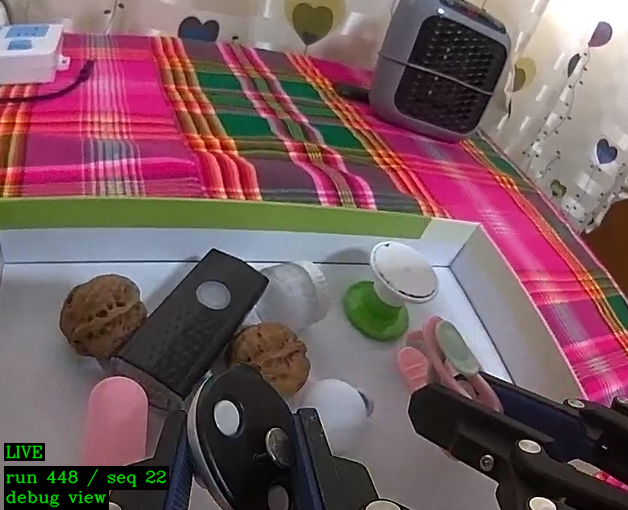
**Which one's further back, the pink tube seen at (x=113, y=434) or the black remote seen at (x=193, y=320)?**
The black remote is the more distant one.

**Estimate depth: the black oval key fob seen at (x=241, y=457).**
100 millimetres, roughly.

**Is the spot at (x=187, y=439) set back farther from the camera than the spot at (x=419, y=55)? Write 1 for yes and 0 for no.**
0

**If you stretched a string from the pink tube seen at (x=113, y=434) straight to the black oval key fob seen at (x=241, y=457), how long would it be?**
Around 40 millimetres, point to point.

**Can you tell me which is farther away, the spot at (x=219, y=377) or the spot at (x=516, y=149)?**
The farther one is the spot at (x=516, y=149).

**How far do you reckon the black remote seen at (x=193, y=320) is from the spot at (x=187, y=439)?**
Best guess: 60 millimetres.

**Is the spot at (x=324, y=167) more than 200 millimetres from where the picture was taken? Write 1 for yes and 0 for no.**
1

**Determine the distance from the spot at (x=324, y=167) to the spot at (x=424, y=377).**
178 millimetres or so.

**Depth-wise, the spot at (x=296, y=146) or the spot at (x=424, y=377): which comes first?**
The spot at (x=424, y=377) is closer.

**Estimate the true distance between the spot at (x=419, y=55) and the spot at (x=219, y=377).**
Straight line: 341 millimetres.

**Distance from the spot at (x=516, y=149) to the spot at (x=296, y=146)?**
Best guess: 550 millimetres.

